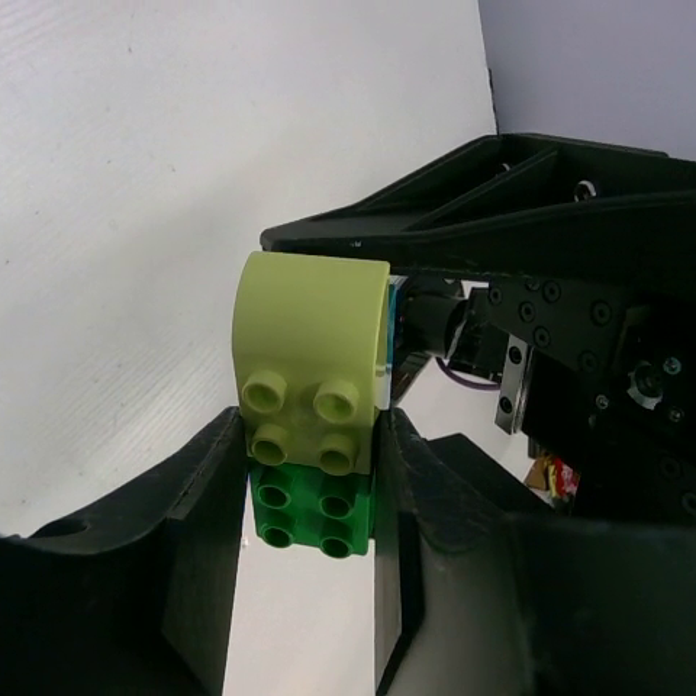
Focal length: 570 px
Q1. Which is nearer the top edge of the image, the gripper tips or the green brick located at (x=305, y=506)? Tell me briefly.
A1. The gripper tips are nearer the top of the image than the green brick located at (x=305, y=506).

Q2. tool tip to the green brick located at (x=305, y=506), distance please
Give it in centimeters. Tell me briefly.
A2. approx 2.2 centimeters

